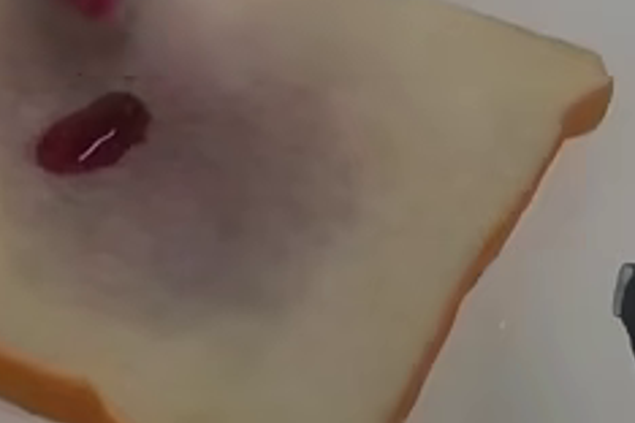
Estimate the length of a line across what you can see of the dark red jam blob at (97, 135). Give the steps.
Actual size ≈ 2.0 cm
Endpoints: (42, 167), (144, 110)
Size in pixels = √((144 - 42)² + (167 - 110)²) = 117 px
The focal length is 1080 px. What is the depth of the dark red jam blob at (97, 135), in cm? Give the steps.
Distance = focal length × actual size / size in pixels = 1080 × 2.0 / 117 = 18.5 cm
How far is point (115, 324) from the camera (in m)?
0.158
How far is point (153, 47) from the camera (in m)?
0.193
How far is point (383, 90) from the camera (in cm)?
18.4
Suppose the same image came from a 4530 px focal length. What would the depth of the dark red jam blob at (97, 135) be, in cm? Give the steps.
Distance = focal length × actual size / size in pixels = 4530 × 2.0 / 117 = 77.4 cm
